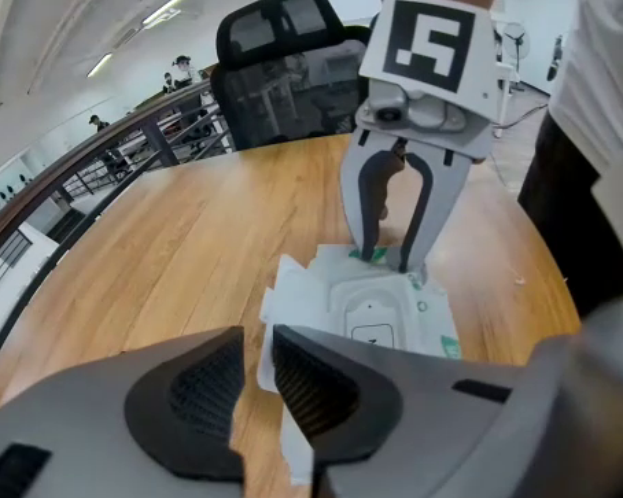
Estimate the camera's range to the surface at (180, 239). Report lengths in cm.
~30.2 cm.
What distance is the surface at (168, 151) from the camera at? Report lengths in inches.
~33.0 in.
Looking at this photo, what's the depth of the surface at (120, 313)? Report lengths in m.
~0.213 m.
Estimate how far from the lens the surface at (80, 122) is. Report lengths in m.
~2.484 m.
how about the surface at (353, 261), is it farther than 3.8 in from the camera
Yes.
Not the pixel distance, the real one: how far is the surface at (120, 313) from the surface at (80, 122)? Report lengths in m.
~6.620 m.
